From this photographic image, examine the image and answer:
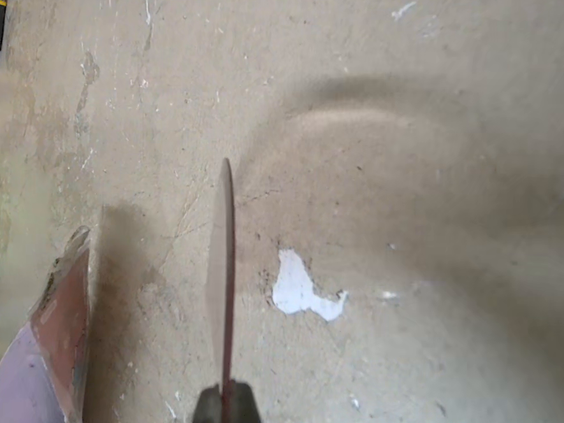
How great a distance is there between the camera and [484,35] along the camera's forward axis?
0.114m

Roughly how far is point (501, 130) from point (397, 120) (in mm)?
27

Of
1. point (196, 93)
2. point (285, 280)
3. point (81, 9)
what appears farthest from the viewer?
point (81, 9)

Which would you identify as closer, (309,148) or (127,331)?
(309,148)

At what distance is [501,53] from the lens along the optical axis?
0.366 feet

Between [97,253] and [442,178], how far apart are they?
0.218m

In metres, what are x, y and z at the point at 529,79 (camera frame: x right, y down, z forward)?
(0.057, -0.029, 0.108)

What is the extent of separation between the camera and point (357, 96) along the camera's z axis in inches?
5.45

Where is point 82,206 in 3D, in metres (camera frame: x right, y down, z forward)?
(-0.139, -0.003, 0.282)

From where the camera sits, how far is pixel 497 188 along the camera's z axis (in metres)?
0.113

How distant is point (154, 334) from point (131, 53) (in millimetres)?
150

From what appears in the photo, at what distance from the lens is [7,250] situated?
16.29 inches

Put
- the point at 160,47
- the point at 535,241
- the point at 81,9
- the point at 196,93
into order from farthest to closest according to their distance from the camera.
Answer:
the point at 81,9 → the point at 160,47 → the point at 196,93 → the point at 535,241

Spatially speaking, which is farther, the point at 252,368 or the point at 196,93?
the point at 196,93

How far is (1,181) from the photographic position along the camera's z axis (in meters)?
0.442

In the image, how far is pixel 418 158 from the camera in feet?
0.412

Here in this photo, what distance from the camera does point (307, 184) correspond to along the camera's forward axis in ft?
0.497

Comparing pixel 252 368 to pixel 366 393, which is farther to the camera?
pixel 252 368

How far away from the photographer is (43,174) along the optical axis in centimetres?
34.3

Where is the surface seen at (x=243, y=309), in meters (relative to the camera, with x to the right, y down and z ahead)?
(-0.016, 0.035, 0.172)

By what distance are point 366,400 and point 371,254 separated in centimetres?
4.0

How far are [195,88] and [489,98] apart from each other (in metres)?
0.127

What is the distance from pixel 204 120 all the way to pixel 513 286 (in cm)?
13.1
